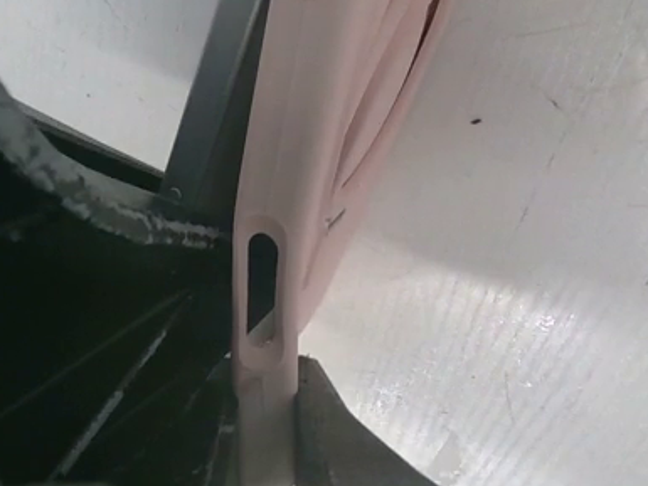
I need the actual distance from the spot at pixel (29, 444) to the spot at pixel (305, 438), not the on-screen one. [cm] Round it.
Estimated: 4 cm.
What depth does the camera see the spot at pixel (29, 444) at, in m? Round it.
Estimated at 0.07 m.
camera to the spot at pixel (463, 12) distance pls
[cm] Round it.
Roughly 16 cm.
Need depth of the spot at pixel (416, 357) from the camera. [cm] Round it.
19 cm from the camera.
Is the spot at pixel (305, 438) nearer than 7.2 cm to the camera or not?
no
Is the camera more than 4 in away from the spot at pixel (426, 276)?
yes
